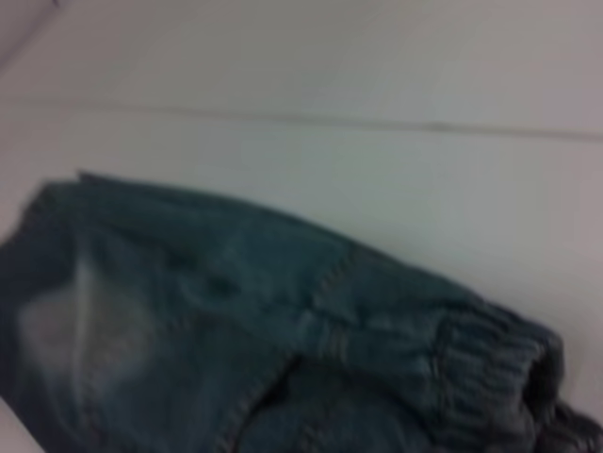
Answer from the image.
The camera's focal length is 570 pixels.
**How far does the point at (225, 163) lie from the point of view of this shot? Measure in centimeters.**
47.9

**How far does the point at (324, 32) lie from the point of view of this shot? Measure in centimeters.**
52.7

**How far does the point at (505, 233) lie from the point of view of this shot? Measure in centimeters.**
33.8

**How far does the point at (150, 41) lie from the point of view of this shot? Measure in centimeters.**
66.2

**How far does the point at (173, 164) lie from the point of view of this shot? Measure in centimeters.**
50.8

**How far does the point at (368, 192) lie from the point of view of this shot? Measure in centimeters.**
39.6

